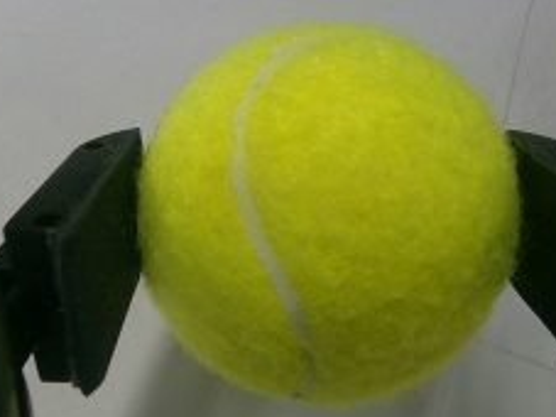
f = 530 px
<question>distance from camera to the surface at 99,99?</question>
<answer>Depth: 6.5 inches.</answer>
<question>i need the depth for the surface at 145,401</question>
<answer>The surface at 145,401 sits about 5.1 inches away.</answer>
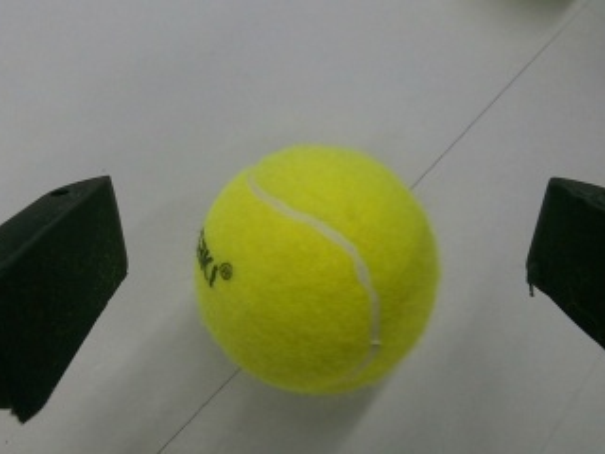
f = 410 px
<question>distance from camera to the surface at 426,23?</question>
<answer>Depth: 7.6 inches.</answer>
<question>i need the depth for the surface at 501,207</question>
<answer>The surface at 501,207 sits about 6.5 inches away.</answer>
